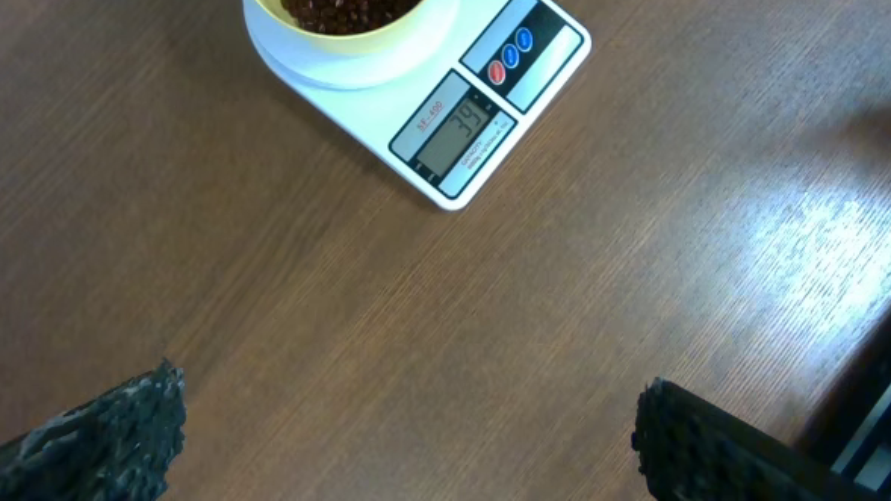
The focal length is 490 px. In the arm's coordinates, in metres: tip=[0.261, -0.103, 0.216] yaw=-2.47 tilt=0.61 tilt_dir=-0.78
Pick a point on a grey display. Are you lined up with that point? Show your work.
Grey display: pixel (456, 123)
Spot straight below the gripper: (442, 334)
Offset right in the picture ≈ 0.008 m
Offset up in the picture ≈ 0.134 m
Picture right, in the arm's axes = (cos(yaw), sin(yaw)) = (cos(-2.47), sin(-2.47)) = (-0.783, -0.622)
Picture up, in the arm's axes = (-sin(yaw), cos(yaw)) = (0.622, -0.783)
Move = offset right * picture right + offset up * picture up = 0.008 * (-0.783, -0.622) + 0.134 * (0.622, -0.783) = (0.077, -0.110) m
New position = tip + move = (0.261, -0.103) + (0.077, -0.110) = (0.338, -0.213) m
Length of the move = sqrt(0.077^2 + (-0.110)^2) = 0.134 m
Lined up (within 0.02 m)? 0.134 >= 0.02, so no
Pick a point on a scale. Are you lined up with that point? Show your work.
Scale: pixel (433, 93)
Spot straight below the gripper: (442, 334)
Offset right in the picture ≈ -0.007 m
Offset up in the picture ≈ 0.154 m
Picture right, in the arm's axes = (cos(yaw), sin(yaw)) = (cos(-2.47), sin(-2.47)) = (-0.783, -0.622)
Picture up, in the arm's axes = (-sin(yaw), cos(yaw)) = (0.622, -0.783)
Move = offset right * picture right + offset up * picture up = -0.007 * (-0.783, -0.622) + 0.154 * (0.622, -0.783) = (0.101, -0.116) m
New position = tip + move = (0.261, -0.103) + (0.101, -0.116) = (0.362, -0.219) m
Length of the move = sqrt(0.101^2 + (-0.116)^2) = 0.154 m
Lined up (within 0.02 m)? 0.154 >= 0.02, so no
